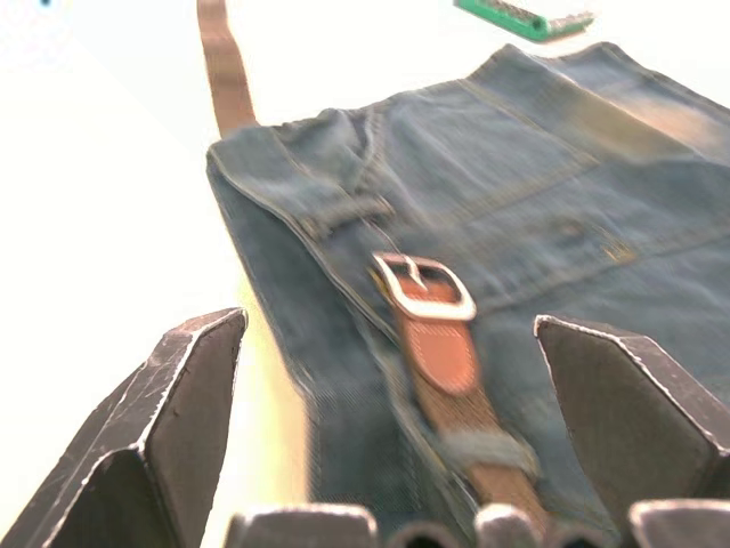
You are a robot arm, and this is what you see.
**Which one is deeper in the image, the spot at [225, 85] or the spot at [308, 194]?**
the spot at [225, 85]

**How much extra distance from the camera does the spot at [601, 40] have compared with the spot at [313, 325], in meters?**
0.321 m

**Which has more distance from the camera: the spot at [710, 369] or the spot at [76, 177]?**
the spot at [76, 177]

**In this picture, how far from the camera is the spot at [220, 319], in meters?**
0.091 m

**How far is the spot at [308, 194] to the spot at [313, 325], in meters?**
0.087 m

